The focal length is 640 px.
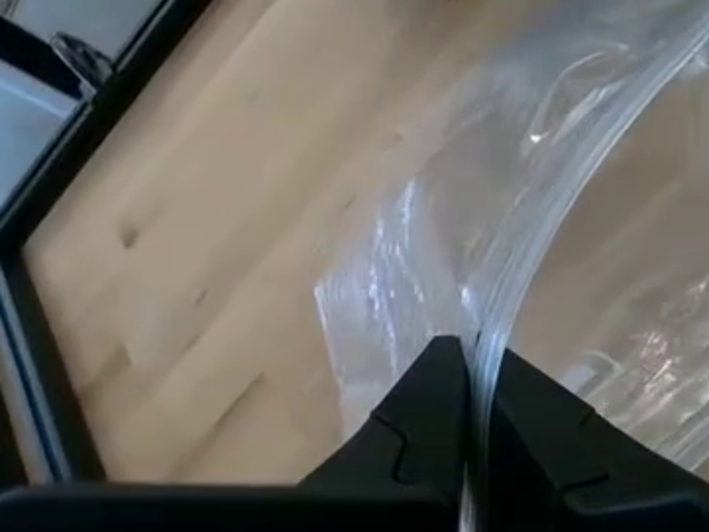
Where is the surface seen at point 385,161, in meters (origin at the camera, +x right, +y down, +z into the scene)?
(0.015, -0.050, 0.304)

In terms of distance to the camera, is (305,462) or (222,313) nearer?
(305,462)

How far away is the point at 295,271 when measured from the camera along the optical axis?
0.316 metres

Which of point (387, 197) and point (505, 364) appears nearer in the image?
point (505, 364)

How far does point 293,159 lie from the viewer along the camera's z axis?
0.339 metres

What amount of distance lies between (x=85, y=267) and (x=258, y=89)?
0.162m

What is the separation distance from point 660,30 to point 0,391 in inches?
16.62

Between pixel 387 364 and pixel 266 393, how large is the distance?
0.236 feet

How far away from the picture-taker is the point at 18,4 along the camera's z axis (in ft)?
8.986

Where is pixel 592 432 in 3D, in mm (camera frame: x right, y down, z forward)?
(26, 18, 68)

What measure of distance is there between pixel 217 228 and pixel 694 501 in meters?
0.335

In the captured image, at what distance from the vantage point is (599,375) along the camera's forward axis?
0.218 metres

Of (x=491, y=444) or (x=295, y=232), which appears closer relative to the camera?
(x=491, y=444)

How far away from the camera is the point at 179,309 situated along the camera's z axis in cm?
35.5

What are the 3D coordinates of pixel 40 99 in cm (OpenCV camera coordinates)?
(-89.6, -47.7, 185.4)

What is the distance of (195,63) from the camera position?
0.413 meters

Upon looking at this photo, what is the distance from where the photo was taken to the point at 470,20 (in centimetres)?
29.9

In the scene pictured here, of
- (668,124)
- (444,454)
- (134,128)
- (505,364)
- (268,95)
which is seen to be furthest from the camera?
(134,128)

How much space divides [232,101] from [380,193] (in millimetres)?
134

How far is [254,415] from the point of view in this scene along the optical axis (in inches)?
11.97

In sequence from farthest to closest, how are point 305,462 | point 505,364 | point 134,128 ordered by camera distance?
point 134,128, point 305,462, point 505,364

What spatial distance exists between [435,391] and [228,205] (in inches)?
11.49

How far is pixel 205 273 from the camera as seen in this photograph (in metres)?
0.352
